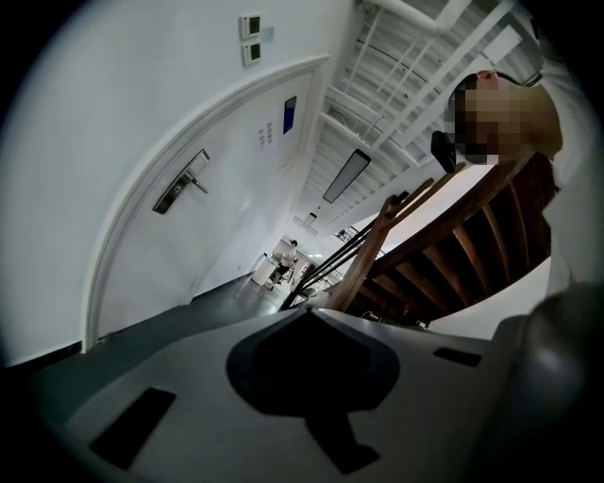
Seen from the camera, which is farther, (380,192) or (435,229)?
(380,192)

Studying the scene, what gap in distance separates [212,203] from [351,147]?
5.425 ft

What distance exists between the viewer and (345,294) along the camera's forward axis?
1.26 m

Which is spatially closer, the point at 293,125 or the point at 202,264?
the point at 293,125

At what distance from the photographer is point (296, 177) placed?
6.667ft

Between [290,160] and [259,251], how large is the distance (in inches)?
87.37

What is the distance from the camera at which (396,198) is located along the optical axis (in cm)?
147.1

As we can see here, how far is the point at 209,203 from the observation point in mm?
731

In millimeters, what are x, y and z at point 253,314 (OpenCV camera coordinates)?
(-792, 1141, 1996)

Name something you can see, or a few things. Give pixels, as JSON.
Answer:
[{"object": "wooden staircase", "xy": [444, 237]}]

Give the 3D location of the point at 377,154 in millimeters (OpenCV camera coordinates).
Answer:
(853, -1015, 1385)

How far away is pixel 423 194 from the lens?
1.01m

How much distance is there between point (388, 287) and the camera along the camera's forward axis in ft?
4.22

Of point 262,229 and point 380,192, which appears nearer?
point 380,192

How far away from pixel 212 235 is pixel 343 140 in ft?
5.75

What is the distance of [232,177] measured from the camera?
2.568 ft

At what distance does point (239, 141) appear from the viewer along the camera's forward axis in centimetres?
61.8

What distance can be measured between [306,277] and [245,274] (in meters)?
1.72
